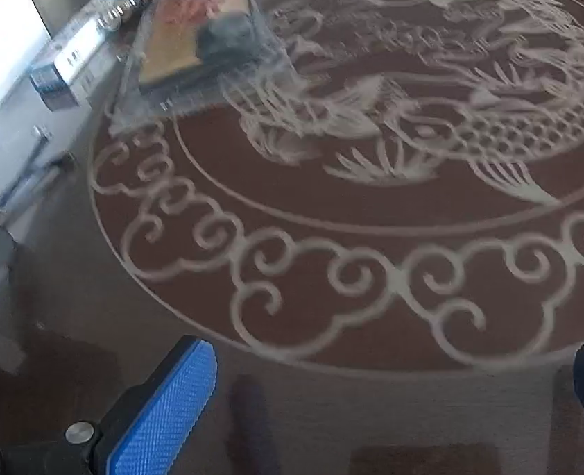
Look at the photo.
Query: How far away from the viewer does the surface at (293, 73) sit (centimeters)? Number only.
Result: 21
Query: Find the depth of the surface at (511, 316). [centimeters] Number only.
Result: 12
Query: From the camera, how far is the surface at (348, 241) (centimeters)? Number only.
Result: 15
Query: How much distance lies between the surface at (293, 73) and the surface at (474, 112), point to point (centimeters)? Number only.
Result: 9
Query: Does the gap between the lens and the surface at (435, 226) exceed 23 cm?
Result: nope
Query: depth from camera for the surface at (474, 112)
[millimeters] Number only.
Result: 165
